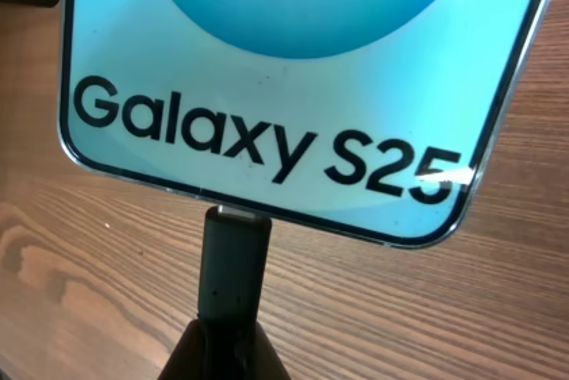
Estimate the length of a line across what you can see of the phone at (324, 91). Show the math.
Actual size: about 6.7 cm
Endpoints: (60, 91), (512, 91)
Size in the image = 512 - 60 = 452 px
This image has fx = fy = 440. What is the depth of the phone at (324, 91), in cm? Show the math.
Distance = focal length * actual size / size in the image = 440 * 6.7 / 452 = 6.5 cm
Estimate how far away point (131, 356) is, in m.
0.461
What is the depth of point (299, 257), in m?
0.343
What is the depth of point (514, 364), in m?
0.248
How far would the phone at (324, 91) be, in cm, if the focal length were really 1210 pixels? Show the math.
Distance = focal length * actual size / size in the image = 1210 * 6.7 / 452 = 17.9 cm
